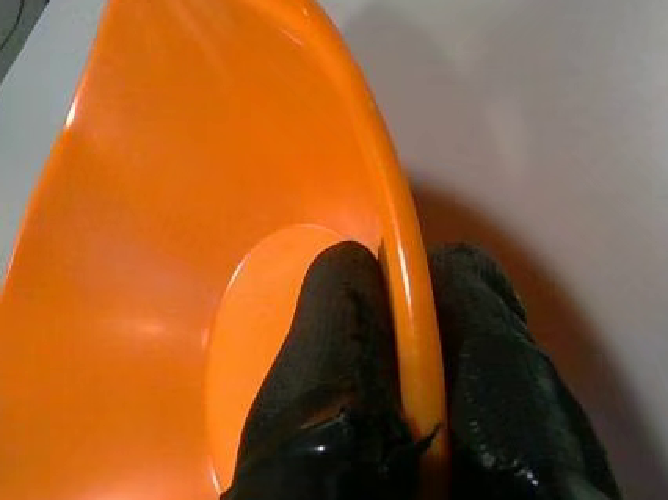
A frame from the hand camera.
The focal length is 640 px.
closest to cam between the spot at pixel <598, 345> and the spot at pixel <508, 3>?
The spot at pixel <598, 345>.
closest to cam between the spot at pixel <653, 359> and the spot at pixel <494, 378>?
The spot at pixel <494, 378>.
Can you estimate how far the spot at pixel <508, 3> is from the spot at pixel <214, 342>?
5.0 in.
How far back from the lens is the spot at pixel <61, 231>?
7.7 in.
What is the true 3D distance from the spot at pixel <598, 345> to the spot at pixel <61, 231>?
6.2 in.
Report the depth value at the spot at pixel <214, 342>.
7.7 in.
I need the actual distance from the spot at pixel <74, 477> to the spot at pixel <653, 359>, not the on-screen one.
6.7 in.
